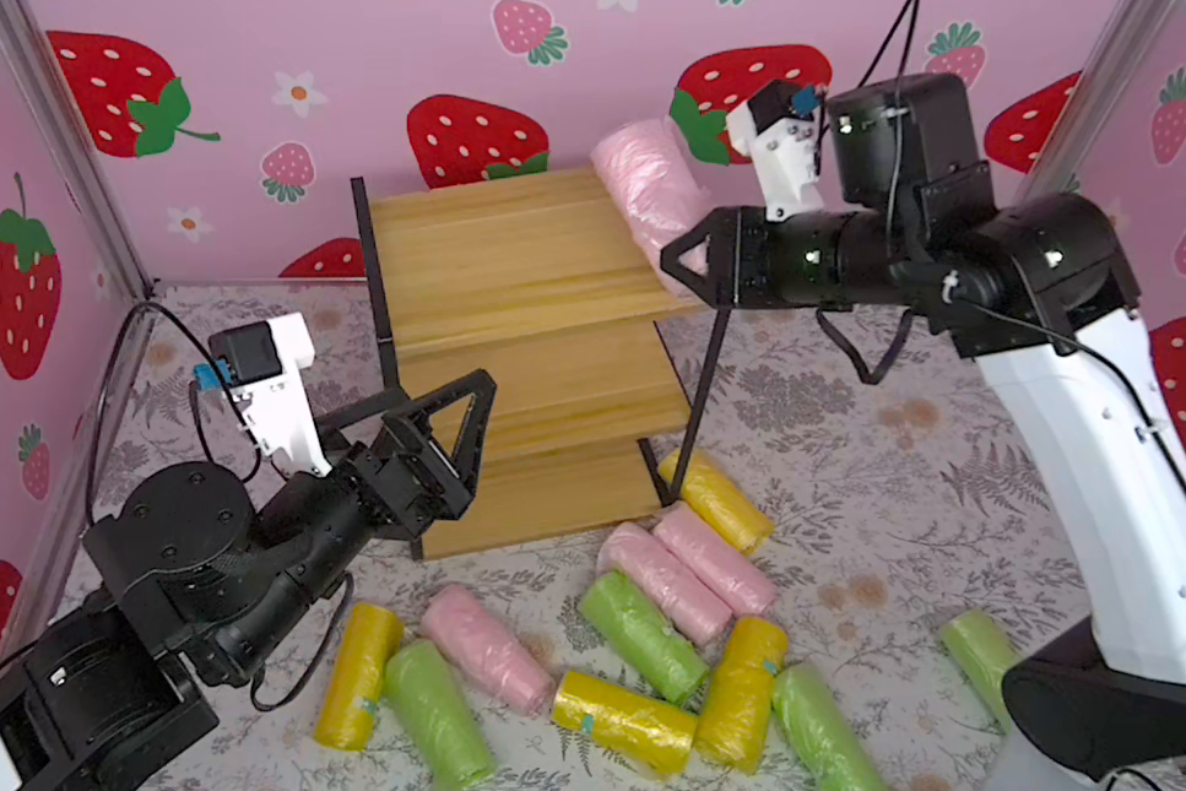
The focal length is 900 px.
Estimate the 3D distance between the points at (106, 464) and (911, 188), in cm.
93.6
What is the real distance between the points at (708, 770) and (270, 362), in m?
0.604
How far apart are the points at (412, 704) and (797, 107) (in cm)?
61.1
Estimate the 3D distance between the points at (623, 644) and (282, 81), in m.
0.729
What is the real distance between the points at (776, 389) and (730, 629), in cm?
35.0
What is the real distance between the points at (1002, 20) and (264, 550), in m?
0.988
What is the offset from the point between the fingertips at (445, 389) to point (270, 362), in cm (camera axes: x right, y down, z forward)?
-8.8, -1.7, -8.2
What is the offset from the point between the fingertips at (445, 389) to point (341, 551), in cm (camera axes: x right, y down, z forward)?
-5.0, 8.6, -8.1
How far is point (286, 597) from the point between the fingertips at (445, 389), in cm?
16.5
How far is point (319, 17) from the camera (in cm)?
96.3
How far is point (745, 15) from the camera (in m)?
0.977
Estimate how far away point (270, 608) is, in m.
0.458
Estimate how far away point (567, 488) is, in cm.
100.4
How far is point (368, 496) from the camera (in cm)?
48.3
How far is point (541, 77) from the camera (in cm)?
103.3
